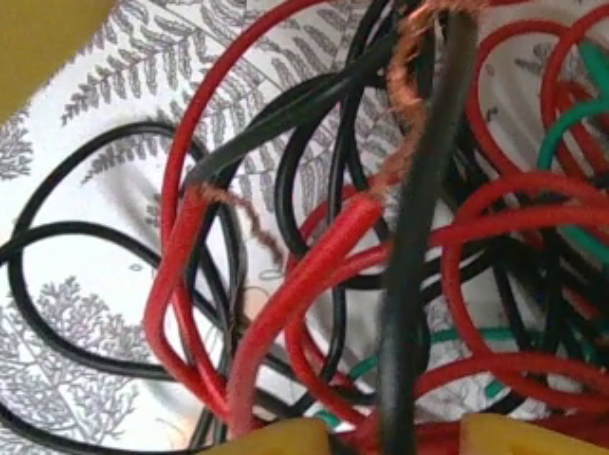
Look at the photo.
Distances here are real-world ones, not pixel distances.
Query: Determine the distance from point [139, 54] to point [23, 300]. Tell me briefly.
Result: roughly 7.2 cm
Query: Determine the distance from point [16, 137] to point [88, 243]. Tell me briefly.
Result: roughly 3.8 cm
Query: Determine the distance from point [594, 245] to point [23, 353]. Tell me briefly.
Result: roughly 15.0 cm
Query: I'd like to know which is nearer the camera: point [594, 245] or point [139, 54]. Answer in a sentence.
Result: It's point [594, 245].
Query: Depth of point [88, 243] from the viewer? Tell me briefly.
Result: About 20.5 cm.
